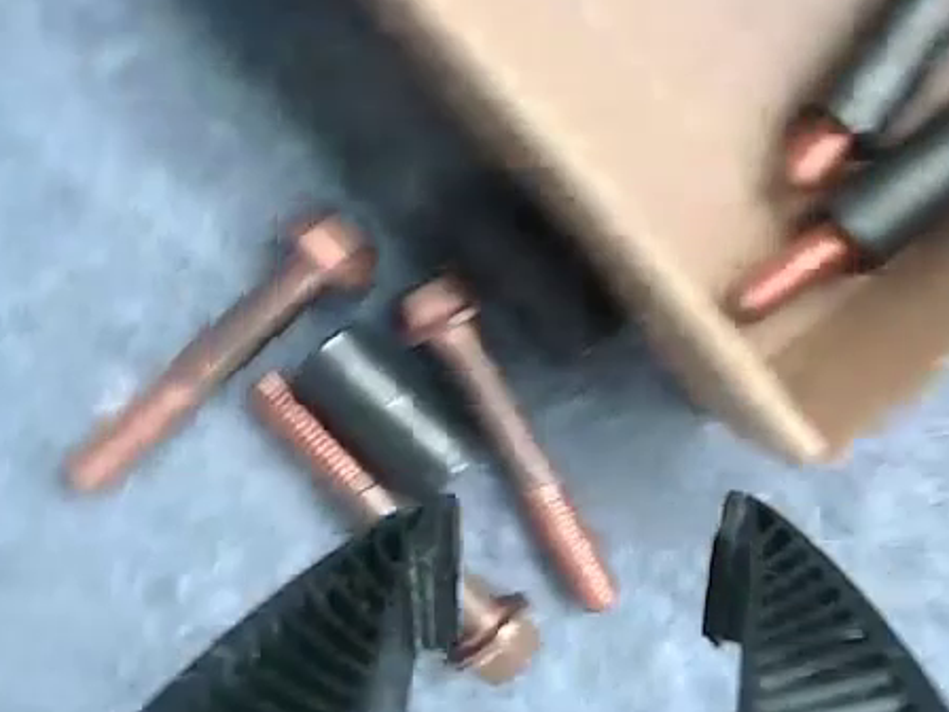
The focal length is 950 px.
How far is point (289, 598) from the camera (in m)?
0.102
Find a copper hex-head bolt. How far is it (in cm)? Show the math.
Position in the image: (437, 310)
Endpoints: (420, 288), (616, 590)
Apparent span = sqrt((616 - 420)^2 + (590 - 288)^2) = 360 px
True span ≈ 7.3 cm
Depth = focal length * true span / apparent span = 950 * 7.3 / 360 = 19.3 cm
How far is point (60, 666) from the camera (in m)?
0.187
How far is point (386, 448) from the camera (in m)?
0.176
